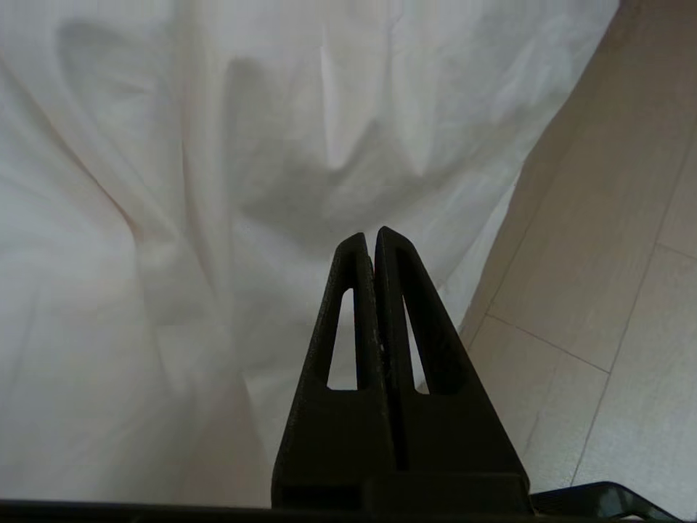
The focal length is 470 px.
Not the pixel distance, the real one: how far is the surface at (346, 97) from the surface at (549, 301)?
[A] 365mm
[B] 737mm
B

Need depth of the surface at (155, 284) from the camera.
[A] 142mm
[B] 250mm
A

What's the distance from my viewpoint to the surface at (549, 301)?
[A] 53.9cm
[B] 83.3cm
B

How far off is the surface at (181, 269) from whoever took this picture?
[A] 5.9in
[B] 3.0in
A

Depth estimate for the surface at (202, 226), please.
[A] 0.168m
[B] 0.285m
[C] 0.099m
A

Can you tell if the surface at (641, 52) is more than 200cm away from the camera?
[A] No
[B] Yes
A

